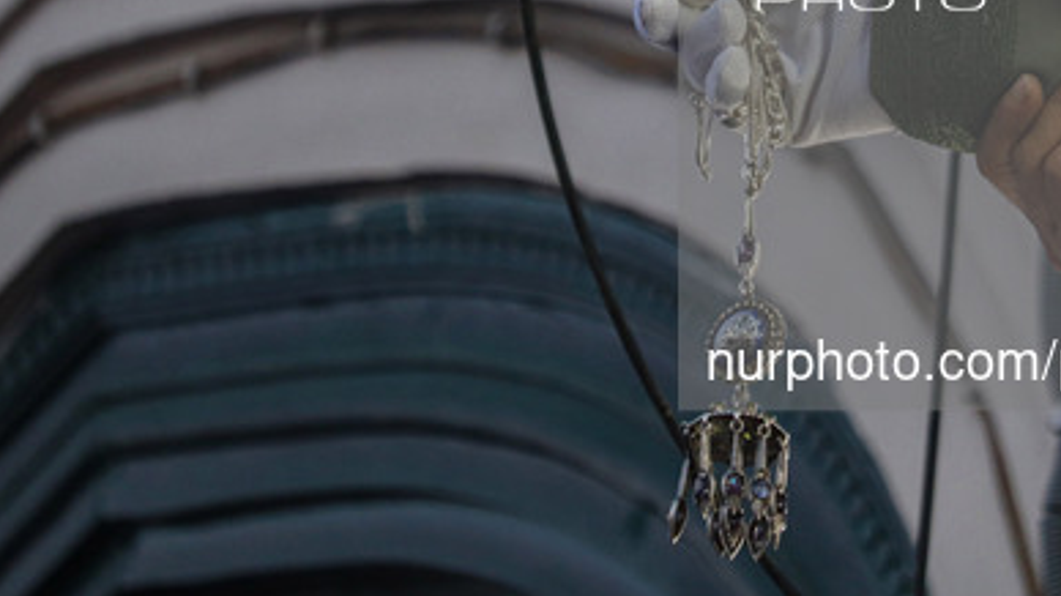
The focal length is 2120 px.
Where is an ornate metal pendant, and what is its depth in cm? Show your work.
Location: (734, 479)
Opposite edges: (731, 559), (736, 411)
Span in pixels = sqrt((736 - 731)**2 + (559 - 411)**2) = 148 px
Actual span ~ 6.0 cm
Depth = focal length * actual span / span in pixels = 2120 * 6.0 / 148 = 85.9 cm
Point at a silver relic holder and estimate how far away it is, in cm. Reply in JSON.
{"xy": [745, 326], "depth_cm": 89.0}
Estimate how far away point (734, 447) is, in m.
0.85
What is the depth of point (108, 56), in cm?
105.3
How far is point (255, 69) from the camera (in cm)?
104.5
